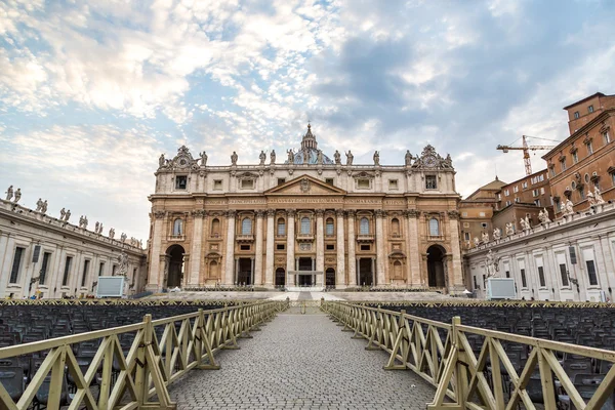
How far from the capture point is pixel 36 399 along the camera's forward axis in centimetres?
468

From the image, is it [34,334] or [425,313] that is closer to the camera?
[34,334]

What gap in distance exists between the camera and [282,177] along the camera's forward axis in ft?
210

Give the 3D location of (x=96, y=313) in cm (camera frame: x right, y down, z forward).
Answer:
(-814, 418, 1467)

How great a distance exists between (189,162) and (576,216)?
2183 inches

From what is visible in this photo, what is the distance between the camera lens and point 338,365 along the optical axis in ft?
31.0

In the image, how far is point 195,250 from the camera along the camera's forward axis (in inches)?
2387

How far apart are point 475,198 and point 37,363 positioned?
263ft

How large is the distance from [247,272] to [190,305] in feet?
149

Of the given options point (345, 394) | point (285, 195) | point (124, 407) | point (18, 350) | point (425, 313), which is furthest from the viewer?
point (285, 195)

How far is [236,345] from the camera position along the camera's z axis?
38.8 ft

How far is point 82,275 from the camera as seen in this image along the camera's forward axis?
4666cm

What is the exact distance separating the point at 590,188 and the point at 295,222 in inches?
1535

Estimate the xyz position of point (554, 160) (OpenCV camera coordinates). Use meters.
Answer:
(33.50, -6.06, 51.56)

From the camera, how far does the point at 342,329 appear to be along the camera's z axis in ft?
55.2

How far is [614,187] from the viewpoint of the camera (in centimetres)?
3891

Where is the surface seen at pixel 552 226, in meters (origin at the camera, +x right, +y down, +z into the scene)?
(25.11, 2.15, 38.81)

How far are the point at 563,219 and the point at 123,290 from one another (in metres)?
43.9

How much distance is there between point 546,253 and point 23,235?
171 ft

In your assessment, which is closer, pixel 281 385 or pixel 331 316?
pixel 281 385

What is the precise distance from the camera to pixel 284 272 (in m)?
60.4

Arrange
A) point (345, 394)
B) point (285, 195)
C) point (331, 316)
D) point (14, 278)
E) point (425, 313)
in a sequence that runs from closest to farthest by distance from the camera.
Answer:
point (345, 394) < point (425, 313) < point (331, 316) < point (14, 278) < point (285, 195)

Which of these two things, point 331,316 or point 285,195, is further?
point 285,195
